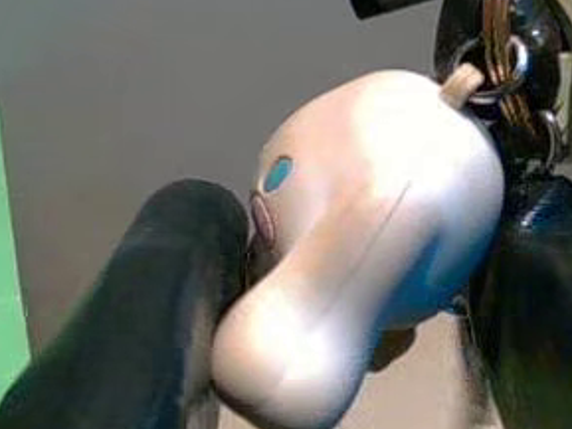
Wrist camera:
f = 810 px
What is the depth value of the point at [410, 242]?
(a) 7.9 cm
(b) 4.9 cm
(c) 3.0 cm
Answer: a
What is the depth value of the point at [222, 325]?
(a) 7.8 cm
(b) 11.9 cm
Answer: a
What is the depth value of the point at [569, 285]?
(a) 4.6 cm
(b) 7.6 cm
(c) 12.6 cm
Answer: b
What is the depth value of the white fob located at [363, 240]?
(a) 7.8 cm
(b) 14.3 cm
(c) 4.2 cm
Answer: a
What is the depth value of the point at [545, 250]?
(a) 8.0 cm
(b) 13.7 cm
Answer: a
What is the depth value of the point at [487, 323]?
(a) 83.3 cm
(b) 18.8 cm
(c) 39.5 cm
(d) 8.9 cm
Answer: d
